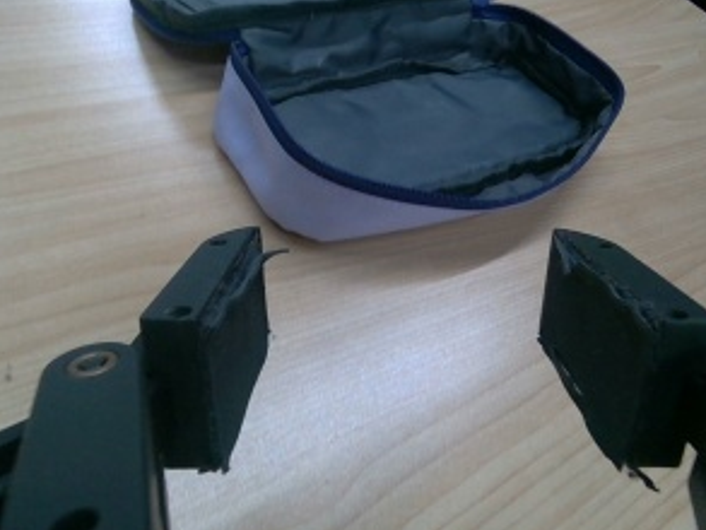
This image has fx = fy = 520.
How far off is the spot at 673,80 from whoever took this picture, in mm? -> Maybe 400 millimeters.
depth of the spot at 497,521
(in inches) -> I'd estimate 6.9 inches.
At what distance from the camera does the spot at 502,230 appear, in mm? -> Maybe 262 millimeters.
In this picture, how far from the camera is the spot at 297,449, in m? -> The spot at 297,449 sits about 0.178 meters away.
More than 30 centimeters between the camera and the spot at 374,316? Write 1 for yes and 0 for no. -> 0
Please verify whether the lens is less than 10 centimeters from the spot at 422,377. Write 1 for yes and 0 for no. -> 0
